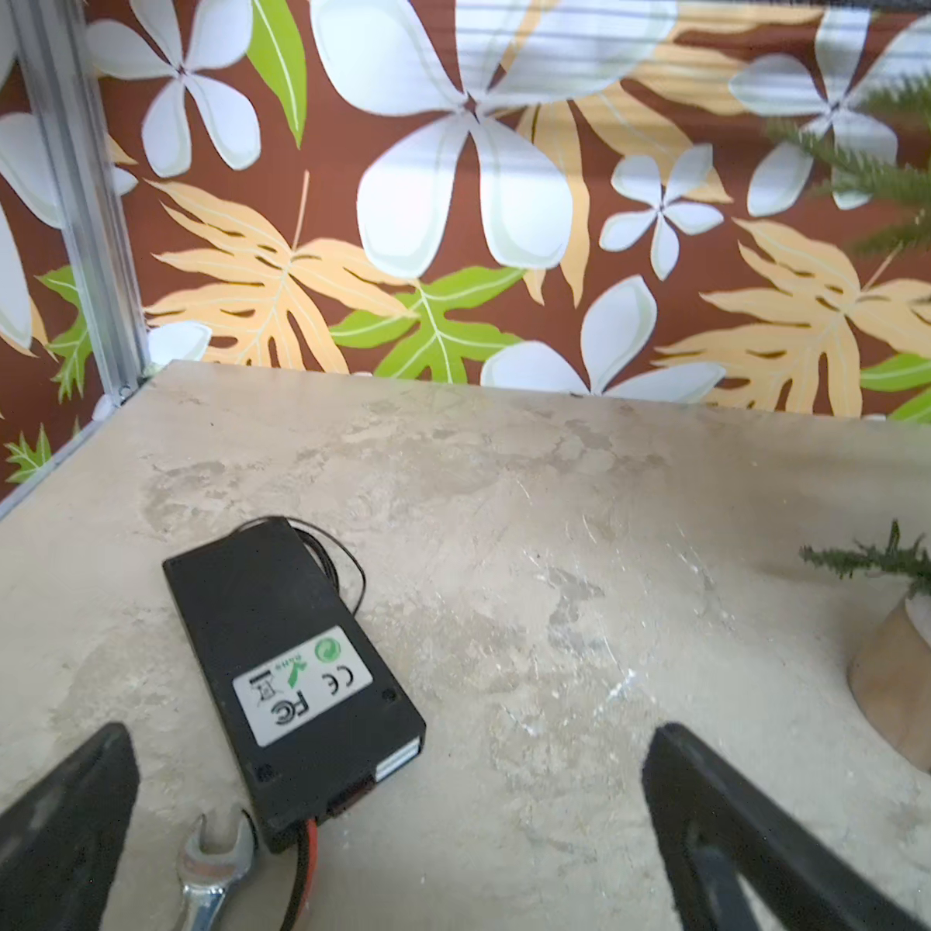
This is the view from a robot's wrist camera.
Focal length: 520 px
<question>Along the hand's own axes, what displacement gets it to the wrench at x=214, y=865?
(A) 2 in right / 4 in up / 1 in forward (B) 2 in left / 4 in down / 1 in forward (C) 2 in right / 4 in down / 1 in forward (D) 2 in left / 4 in up / 1 in forward</question>
<answer>(B) 2 in left / 4 in down / 1 in forward</answer>
<question>Distance from the end of the fingers to the label at x=303, y=688, please.
(A) 3 in (B) 5 in</question>
<answer>(B) 5 in</answer>
